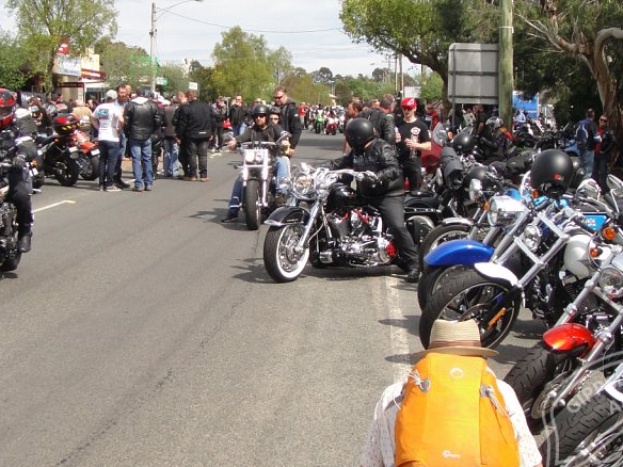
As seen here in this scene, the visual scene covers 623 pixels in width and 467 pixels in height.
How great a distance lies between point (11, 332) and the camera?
724 centimetres

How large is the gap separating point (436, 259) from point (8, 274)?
16.1 ft

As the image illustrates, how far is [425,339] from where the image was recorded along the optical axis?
229 inches

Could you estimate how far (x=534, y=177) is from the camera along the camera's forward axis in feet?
22.7

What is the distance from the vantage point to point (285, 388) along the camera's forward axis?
19.9ft

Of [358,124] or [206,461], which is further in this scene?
[358,124]

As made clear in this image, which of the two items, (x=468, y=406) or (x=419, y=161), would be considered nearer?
(x=468, y=406)

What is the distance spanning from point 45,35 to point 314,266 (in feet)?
113

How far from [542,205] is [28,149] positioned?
4847mm

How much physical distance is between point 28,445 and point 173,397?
106cm

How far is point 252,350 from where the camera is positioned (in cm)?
696

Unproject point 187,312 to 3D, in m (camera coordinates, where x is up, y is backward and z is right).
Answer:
(-0.68, -8.07, -1.06)

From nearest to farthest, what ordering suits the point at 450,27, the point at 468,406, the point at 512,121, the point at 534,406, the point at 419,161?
the point at 468,406
the point at 534,406
the point at 419,161
the point at 512,121
the point at 450,27

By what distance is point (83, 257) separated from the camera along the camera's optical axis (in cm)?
1057

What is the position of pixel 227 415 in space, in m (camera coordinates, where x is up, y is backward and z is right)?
(-1.06, -5.53, -0.49)

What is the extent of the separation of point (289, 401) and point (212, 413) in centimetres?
51

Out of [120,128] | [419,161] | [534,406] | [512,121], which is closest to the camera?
[534,406]

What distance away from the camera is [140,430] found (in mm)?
5232

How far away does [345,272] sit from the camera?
10.3 meters

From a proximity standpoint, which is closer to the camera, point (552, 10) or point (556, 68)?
point (552, 10)

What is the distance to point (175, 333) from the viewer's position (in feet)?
24.2

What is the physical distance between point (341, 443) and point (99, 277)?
4.92 meters

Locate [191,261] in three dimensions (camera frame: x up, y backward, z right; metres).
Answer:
(-0.32, -10.59, -1.35)
